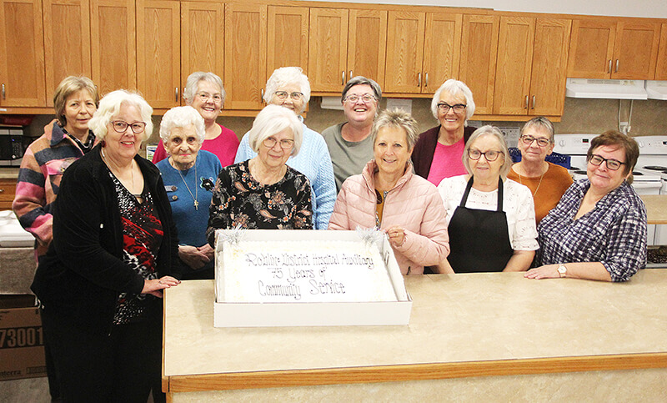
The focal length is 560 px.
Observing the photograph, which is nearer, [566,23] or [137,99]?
[137,99]

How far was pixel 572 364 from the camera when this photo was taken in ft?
4.90

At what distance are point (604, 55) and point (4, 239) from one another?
477 cm

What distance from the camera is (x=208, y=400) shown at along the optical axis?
135 centimetres

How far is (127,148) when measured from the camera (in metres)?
1.78

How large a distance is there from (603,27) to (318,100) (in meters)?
2.54

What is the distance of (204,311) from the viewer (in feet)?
5.48

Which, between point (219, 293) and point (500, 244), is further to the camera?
point (500, 244)

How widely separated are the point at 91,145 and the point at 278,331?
1.32 m

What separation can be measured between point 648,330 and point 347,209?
1041mm

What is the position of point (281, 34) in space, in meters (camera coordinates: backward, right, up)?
(-4.39, -0.41, 1.31)

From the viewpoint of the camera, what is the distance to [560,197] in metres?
2.50

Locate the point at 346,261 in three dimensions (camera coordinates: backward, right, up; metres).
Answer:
(-1.72, 0.04, -0.18)

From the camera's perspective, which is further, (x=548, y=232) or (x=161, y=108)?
(x=161, y=108)

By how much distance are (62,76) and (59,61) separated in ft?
0.36

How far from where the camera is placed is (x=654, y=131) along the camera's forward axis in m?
5.58

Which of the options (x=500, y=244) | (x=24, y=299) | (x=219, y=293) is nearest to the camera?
(x=219, y=293)

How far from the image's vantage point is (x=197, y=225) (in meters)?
2.32

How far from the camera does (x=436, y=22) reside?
4.58 metres

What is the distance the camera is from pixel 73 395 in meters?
1.83

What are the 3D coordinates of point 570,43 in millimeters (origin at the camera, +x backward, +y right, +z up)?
(-4809, 2043, 1357)

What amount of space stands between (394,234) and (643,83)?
169 inches

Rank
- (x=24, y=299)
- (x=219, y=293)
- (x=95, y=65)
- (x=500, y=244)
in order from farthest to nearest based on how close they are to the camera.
(x=95, y=65)
(x=24, y=299)
(x=500, y=244)
(x=219, y=293)
